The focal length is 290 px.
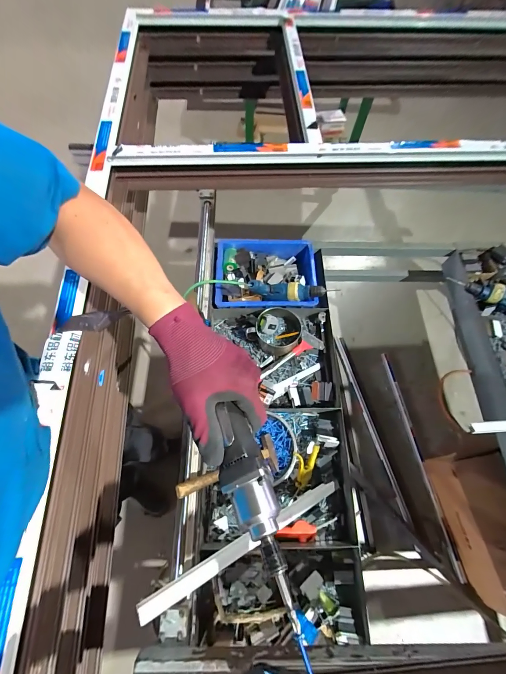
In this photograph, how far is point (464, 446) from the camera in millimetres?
1257

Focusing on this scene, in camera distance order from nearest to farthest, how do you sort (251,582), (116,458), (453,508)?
(116,458) < (251,582) < (453,508)

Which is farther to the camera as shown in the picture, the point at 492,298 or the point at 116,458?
the point at 492,298

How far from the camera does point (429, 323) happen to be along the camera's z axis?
5.618 feet

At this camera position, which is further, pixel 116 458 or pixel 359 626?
pixel 359 626

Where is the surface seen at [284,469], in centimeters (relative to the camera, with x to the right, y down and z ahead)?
(8.8, 37.2, 81.4)

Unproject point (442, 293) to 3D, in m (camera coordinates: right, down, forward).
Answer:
(1.109, -0.255, 1.693)

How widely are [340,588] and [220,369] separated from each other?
0.784 meters

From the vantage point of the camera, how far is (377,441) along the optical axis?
139.8 cm

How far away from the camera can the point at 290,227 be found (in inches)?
74.04

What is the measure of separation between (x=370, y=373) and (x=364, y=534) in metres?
0.717

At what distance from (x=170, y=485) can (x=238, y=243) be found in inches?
40.42

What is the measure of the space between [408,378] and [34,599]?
1640 mm

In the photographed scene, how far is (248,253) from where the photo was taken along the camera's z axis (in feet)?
3.273

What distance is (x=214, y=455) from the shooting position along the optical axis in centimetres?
27.7

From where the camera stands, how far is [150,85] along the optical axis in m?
0.952

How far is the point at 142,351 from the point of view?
151.5cm

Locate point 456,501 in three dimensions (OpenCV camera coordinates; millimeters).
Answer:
(836, 678, 1193)

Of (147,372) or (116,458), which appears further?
(147,372)

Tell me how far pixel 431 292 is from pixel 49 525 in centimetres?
195.5

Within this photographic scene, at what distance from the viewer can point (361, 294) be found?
5.475ft

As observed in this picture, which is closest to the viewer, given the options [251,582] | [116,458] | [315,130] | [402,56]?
[116,458]

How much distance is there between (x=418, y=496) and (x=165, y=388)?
1.260 meters
